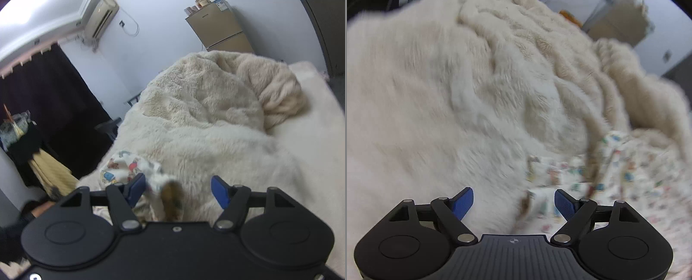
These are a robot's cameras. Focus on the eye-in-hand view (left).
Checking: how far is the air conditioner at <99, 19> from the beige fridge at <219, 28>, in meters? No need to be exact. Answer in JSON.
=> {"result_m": 1.93}
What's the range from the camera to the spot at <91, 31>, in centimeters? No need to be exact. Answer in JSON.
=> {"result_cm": 188}
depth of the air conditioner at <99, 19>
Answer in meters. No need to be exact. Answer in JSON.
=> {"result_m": 1.66}
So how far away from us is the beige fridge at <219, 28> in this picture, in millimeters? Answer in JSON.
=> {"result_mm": 1019}
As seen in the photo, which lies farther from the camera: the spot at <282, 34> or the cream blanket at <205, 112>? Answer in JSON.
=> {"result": "spot at <282, 34>"}
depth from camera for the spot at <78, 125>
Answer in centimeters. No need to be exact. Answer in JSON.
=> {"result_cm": 184}
